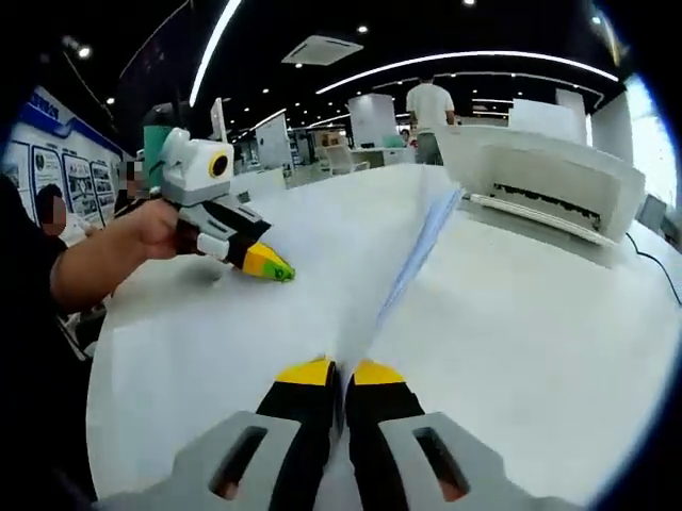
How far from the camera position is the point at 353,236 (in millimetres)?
288

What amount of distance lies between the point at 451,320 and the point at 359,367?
84mm

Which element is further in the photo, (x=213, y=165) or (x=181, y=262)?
(x=181, y=262)

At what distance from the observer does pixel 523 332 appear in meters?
0.111

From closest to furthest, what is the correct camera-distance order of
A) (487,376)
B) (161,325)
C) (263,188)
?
(487,376) < (161,325) < (263,188)

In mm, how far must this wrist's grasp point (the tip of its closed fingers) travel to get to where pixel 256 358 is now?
68

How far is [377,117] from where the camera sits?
16.731 feet

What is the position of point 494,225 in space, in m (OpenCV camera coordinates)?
(0.229, -0.050, 0.272)

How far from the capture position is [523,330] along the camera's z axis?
0.371 feet

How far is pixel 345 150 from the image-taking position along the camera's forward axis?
3083 mm

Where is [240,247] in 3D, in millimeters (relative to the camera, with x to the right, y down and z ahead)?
(-91, -10, 191)

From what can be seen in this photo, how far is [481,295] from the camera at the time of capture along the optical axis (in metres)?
0.155

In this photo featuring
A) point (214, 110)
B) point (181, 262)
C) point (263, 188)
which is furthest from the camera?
point (214, 110)

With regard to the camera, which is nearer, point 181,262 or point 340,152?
point 181,262

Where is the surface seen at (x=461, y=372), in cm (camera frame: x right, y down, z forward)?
(7.0, 6.5, 10.3)

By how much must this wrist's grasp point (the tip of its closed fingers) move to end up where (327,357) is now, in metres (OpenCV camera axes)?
(-0.019, 0.005, 0.001)

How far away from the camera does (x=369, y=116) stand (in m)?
5.062

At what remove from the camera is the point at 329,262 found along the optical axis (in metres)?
0.236

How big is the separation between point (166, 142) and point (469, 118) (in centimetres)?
677.2

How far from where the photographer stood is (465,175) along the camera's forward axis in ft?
1.182

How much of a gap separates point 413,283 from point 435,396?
104 millimetres

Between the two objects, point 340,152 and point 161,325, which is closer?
point 161,325

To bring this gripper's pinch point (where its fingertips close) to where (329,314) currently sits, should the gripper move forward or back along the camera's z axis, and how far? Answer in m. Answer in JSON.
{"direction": "forward", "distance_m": 0.037}

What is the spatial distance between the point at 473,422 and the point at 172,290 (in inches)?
12.51

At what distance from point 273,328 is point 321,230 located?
190mm

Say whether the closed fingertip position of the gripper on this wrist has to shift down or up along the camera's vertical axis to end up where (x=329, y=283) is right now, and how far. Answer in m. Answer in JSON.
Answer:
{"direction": "up", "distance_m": 0.033}

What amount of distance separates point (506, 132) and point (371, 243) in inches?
11.12
